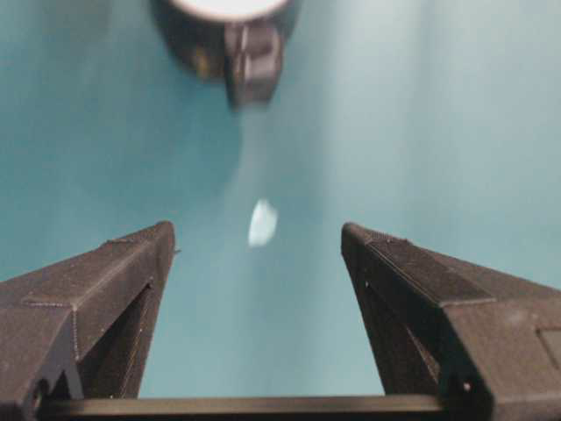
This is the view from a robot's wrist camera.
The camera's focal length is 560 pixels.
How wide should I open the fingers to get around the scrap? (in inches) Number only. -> 0.5
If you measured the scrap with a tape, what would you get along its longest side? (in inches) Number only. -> 0.9
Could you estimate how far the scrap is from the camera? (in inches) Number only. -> 10.4
